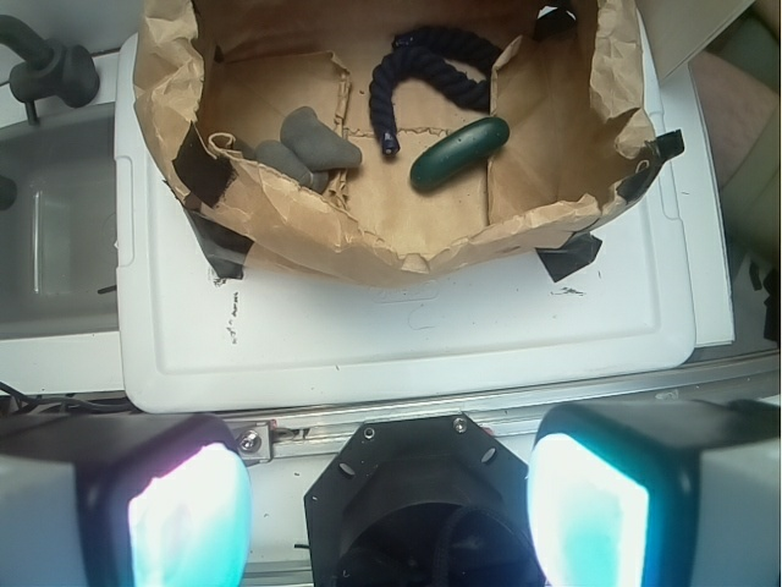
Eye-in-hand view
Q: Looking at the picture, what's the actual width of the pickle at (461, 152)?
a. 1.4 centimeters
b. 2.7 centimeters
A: b
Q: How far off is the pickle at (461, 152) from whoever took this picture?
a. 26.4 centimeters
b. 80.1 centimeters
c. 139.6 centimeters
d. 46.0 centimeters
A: a
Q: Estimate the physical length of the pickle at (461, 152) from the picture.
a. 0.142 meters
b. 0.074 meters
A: b
